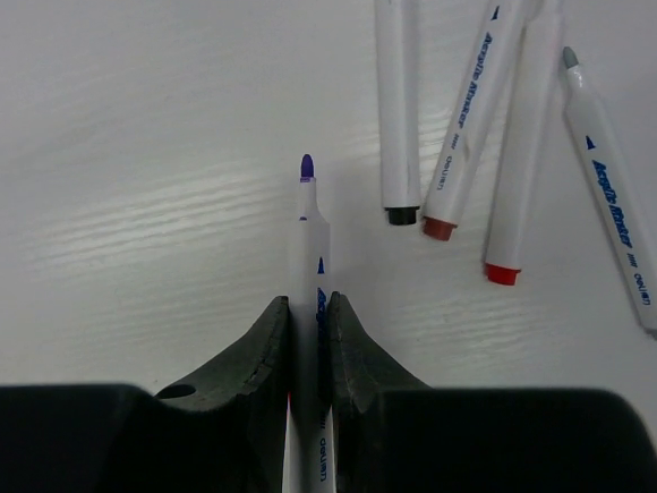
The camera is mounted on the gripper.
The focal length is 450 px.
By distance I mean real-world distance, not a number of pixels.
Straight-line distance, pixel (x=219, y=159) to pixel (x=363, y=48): 67 mm.
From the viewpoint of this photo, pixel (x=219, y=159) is 170 mm away.
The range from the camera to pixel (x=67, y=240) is 176 mm.
